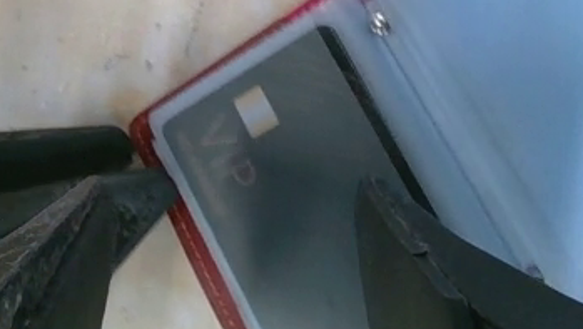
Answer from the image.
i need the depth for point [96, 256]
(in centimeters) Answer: Roughly 13.0 centimeters from the viewpoint.
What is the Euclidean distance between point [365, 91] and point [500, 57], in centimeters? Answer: ~3.4 centimeters
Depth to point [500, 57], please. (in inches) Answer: Looks like 6.8 inches.
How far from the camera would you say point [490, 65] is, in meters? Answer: I'd say 0.174 meters.
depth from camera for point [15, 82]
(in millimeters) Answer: 231 millimeters, roughly.
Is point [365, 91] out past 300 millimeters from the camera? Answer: no
